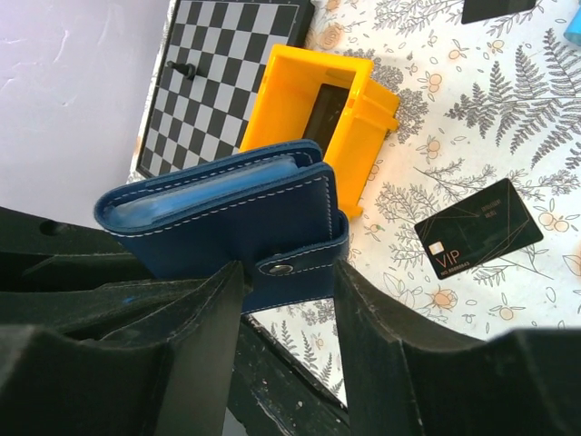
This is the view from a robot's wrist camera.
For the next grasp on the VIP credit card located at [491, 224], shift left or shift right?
Right

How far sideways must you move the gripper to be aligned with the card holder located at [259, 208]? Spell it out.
One centimetre to the left

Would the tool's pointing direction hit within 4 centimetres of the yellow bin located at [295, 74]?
No

